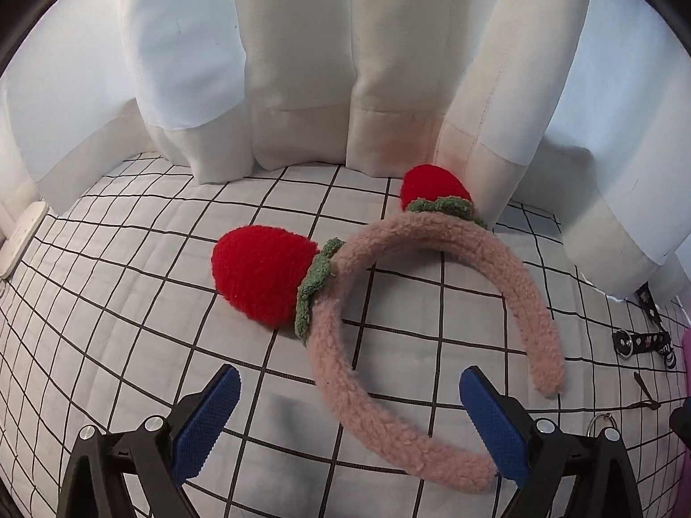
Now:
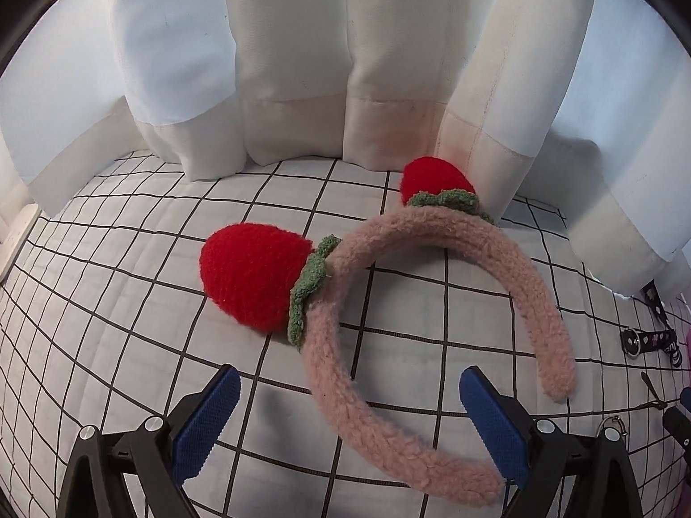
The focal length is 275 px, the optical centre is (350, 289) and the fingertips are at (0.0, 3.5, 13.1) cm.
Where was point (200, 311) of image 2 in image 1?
[210, 307]
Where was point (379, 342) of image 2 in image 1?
[378, 338]
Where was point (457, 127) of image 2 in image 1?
[455, 136]
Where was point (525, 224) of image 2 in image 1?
[519, 229]
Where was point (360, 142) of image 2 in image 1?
[362, 150]
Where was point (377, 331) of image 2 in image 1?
[377, 328]
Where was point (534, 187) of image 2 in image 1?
[528, 193]
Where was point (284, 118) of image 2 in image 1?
[290, 126]
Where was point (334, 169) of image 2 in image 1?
[337, 175]
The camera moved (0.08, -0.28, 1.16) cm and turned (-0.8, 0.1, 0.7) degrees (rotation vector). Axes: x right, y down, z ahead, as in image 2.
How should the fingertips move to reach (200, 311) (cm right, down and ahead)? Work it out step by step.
In image 1: (210, 307)
Lens distortion: too large to triangulate
Depth: about 14.6 cm
Right of the camera: about -9.0 cm
Down from the camera: about 1.3 cm
From the fingertips = (right, down, depth) - fingertips = (-9.0, 1.3, 14.6) - (0.0, 3.5, 13.1) = (-9.0, -2.2, 1.5) cm
Between the fingers? no
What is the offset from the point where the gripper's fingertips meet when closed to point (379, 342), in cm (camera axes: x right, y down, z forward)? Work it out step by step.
In image 1: (378, 338)
Lens distortion: small
Without the rotation = (378, 338) rotated by (0.8, -0.1, -0.7) degrees = (378, 334)
Disparity in y = 334 - 342 = -8 px, too small to triangulate
Depth: about 14.4 cm
Right of the camera = (x - centre x) * depth / focal length = (379 - 350) * 14.4 / 275 = 1.5 cm
Down from the camera = (y - centre y) * depth / focal length = (342 - 289) * 14.4 / 275 = 2.8 cm
From the fingertips = (right, down, depth) - fingertips = (1.5, 2.8, 14.4) - (0.0, 3.5, 13.1) = (1.5, -0.7, 1.3) cm
Between the fingers? maybe
